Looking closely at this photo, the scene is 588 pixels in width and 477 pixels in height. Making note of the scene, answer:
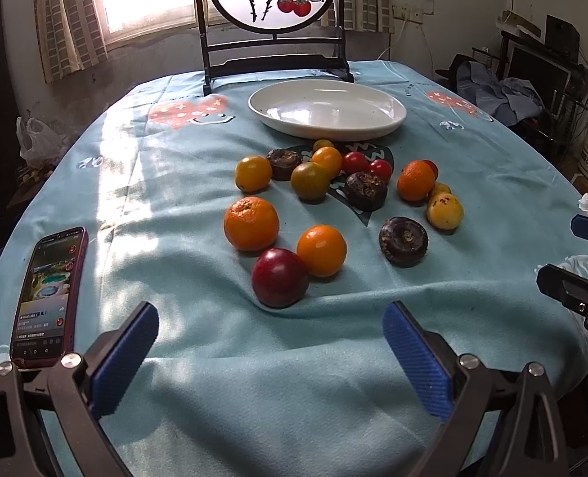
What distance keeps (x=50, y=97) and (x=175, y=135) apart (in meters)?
1.30

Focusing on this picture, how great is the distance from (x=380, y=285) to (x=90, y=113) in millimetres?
1501

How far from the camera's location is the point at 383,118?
0.42 metres

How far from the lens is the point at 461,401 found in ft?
0.18

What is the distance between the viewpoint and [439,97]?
0.53m

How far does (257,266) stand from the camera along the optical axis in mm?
184

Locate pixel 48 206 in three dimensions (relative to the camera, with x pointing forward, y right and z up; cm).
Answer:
(26.0, -32.6, 3.9)

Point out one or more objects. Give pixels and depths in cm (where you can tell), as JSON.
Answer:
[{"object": "dark red plum", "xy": [280, 276], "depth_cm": 17.8}, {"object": "plain white plate", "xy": [327, 108], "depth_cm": 44.8}, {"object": "empty white plate", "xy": [270, 112]}, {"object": "speckled yellow fruit", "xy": [444, 210], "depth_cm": 23.2}]

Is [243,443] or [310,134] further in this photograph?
[310,134]

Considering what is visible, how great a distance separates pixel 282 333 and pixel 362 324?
0.182ft

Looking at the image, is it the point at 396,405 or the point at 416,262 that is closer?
the point at 396,405

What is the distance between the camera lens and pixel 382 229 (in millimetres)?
231

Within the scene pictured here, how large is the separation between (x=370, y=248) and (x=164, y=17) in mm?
1326

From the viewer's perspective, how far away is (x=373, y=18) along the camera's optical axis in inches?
34.85

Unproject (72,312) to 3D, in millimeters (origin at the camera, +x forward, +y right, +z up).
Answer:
(173, -186, -67)

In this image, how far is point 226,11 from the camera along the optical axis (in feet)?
1.58

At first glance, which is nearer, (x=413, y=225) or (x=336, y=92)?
(x=413, y=225)

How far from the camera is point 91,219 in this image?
0.26m
